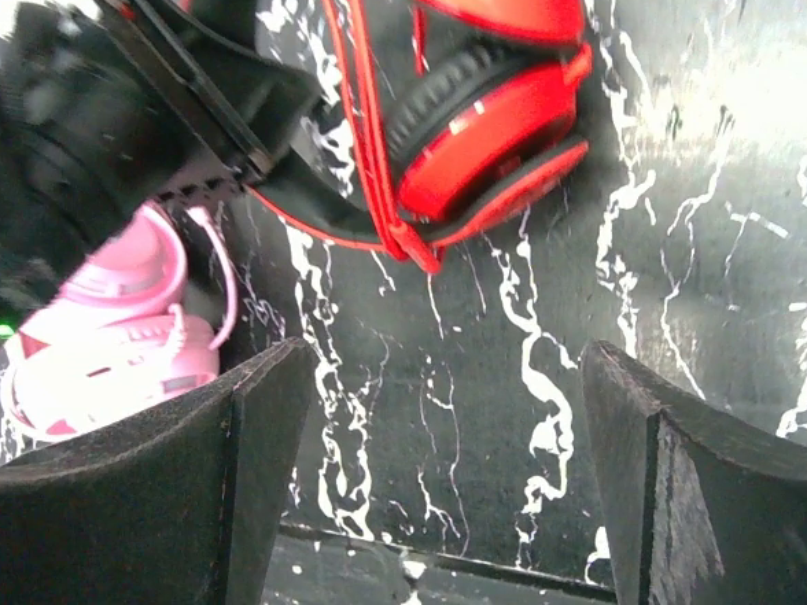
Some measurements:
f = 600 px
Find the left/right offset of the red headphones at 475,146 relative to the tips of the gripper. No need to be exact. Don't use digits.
Right: one centimetre
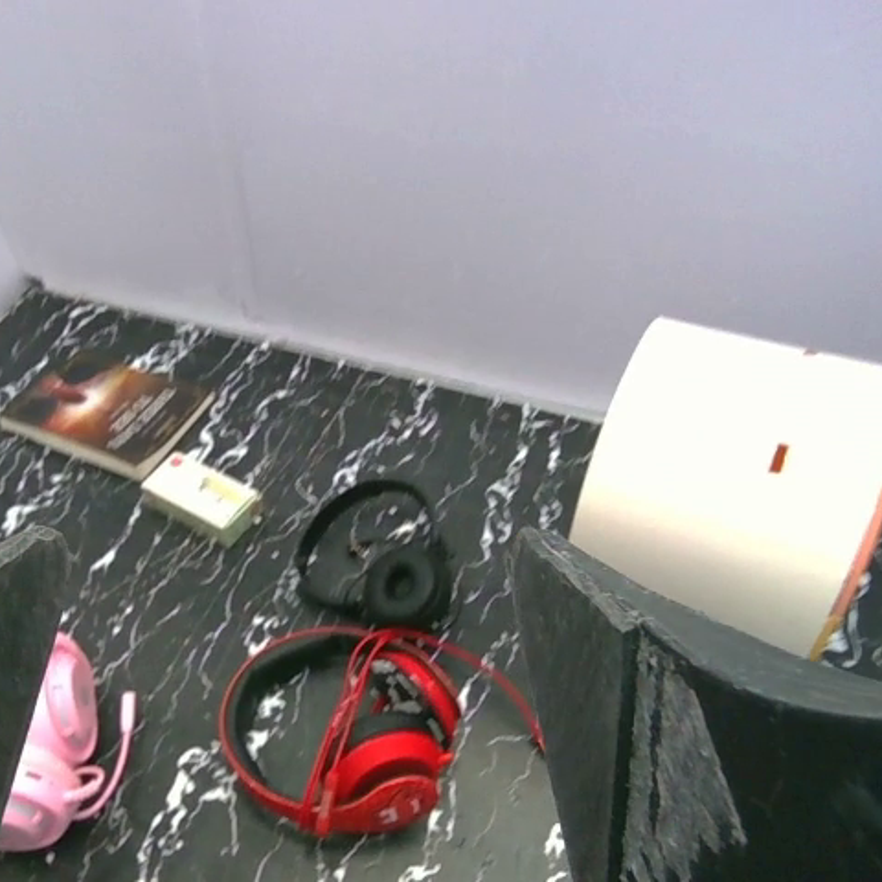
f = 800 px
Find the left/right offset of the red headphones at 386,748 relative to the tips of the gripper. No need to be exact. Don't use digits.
Right: five centimetres
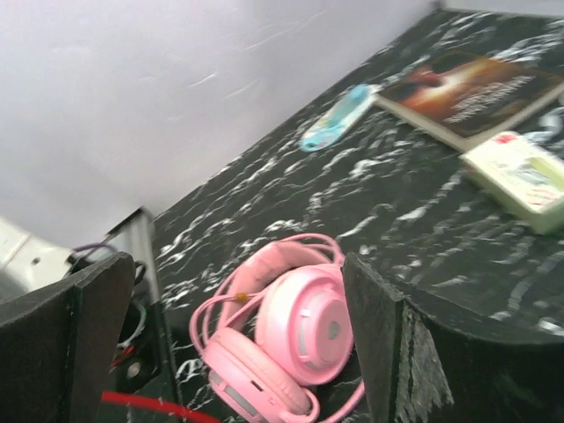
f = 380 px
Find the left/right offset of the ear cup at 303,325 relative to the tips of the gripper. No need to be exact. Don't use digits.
Right: five centimetres
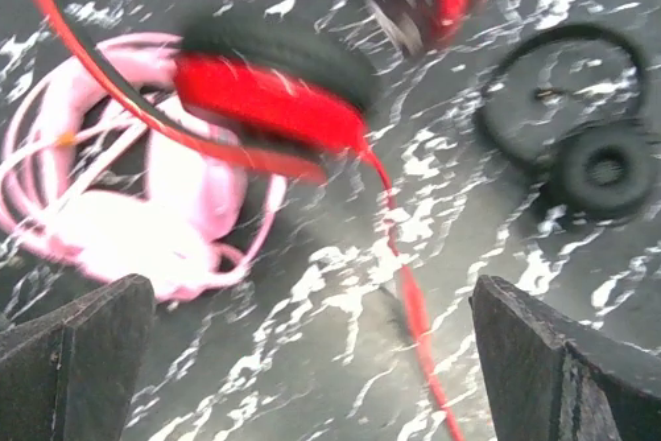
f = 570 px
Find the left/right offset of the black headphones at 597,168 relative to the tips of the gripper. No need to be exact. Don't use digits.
Right: twenty centimetres
